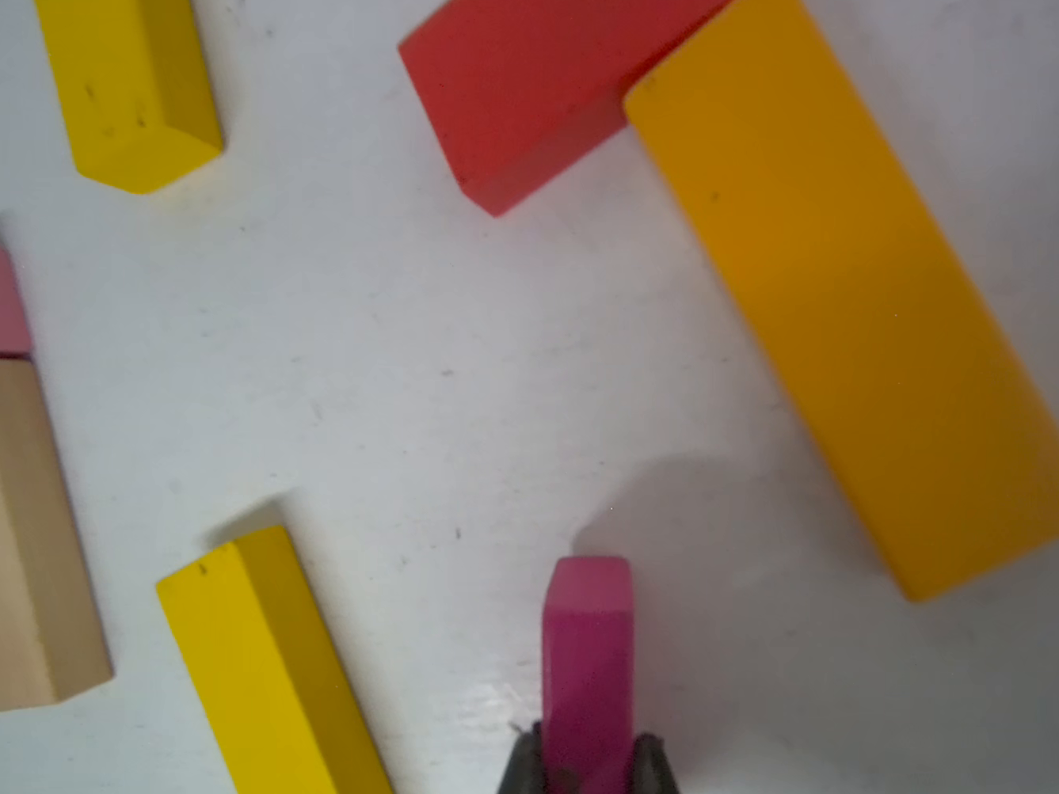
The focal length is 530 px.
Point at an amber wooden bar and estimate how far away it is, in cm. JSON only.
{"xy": [866, 291], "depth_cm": 8.2}
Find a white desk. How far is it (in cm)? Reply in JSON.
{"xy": [395, 383], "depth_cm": 11.8}
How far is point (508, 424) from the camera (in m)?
0.112
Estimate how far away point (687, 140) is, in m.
0.086
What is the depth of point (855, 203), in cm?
8.1
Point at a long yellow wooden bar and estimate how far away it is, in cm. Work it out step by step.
Position in the image: (283, 728)
Edge pixels: (229, 770), (362, 715)
Size in pixels = √((362 - 229)² + (770 - 715)²) = 144 px
True size ≈ 3.2 cm
Depth = focal length · true size / size in pixels = 530 · 3.2 / 144 = 11.8 cm
